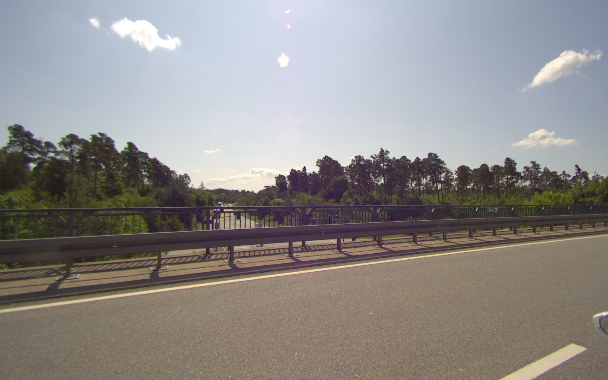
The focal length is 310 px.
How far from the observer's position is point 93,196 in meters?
17.7

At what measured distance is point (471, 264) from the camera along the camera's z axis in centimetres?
650

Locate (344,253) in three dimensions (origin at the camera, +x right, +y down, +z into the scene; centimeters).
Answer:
(86, 133, 704)

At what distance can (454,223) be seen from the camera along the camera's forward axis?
370 inches

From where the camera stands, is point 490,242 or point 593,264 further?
point 490,242

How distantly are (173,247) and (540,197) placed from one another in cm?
3671

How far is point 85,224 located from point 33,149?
70238 millimetres

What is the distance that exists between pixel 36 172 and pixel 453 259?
101221 millimetres

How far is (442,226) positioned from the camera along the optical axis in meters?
9.01

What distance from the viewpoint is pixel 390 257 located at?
7110 millimetres

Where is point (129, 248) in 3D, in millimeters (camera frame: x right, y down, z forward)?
(-2902, 878, 5114)

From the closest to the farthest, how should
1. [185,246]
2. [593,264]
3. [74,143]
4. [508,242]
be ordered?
[185,246], [593,264], [508,242], [74,143]

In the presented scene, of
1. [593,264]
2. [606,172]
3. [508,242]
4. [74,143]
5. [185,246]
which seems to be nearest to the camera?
[185,246]

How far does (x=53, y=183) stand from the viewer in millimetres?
63201

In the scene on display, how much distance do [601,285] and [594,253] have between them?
12.1 ft

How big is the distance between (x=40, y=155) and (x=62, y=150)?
16.1 m

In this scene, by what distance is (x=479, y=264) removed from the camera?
21.3 feet

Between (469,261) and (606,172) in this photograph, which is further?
(606,172)

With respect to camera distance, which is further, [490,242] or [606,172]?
[606,172]

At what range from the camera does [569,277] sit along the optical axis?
5.77 metres

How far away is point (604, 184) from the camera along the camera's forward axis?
2787 centimetres

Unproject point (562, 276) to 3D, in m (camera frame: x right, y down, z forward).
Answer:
(4.73, 1.49, 5.76)

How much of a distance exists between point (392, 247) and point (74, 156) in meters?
83.1
